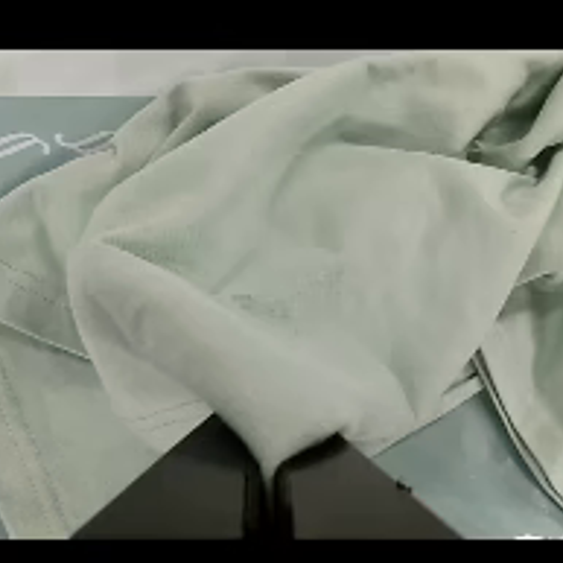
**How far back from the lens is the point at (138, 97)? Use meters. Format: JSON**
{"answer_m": 0.297}

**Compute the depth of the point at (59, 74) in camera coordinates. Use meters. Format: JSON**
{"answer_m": 0.283}

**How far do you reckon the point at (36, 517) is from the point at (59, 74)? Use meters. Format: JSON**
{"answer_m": 0.176}

